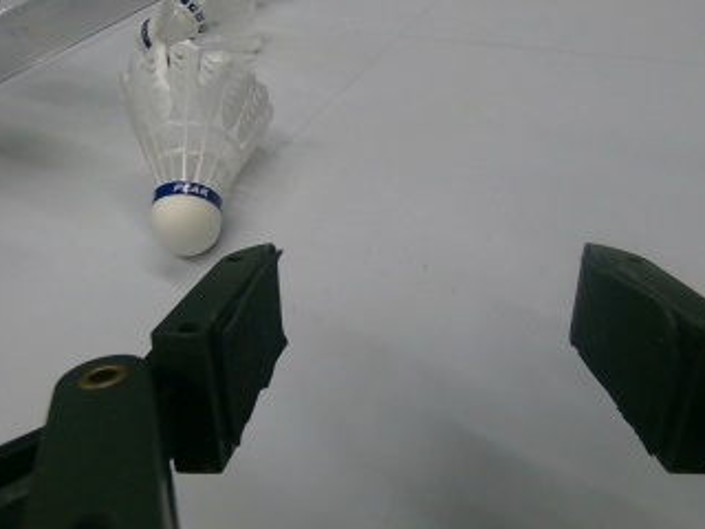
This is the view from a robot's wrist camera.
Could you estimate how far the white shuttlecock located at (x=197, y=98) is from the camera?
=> About 18.6 centimetres
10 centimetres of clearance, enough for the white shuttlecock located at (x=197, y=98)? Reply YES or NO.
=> YES
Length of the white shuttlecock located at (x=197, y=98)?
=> About 7.0 centimetres
